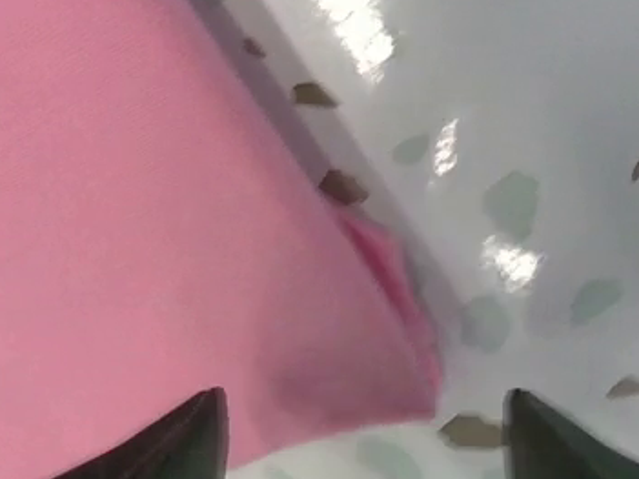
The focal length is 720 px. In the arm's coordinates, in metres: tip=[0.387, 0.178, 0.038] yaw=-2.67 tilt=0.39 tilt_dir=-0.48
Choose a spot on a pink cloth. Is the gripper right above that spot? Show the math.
Pink cloth: at (50, 230)
Spot straight below the gripper: (375, 372)
Error right in the image ≈ -0.072 m
Error up in the image ≈ 0.028 m
Image right, in the arm's axes = (cos(yaw), sin(yaw)) = (cos(-2.67), sin(-2.67)) = (-0.891, -0.454)
Image up, in the arm's axes = (-sin(yaw), cos(yaw)) = (0.454, -0.891)
Move = error right * image right + error up * image up = -0.072 * (-0.891, -0.454) + 0.028 * (0.454, -0.891) = (0.077, 0.008) m
Goal = tip + move = (0.387, 0.178) + (0.077, 0.008) = (0.464, 0.186) m
Length of the move = sqrt(0.077^2 + 0.008^2) = 0.077 m
Lined up (within 0.02 m)? 0.077 >= 0.02, so no
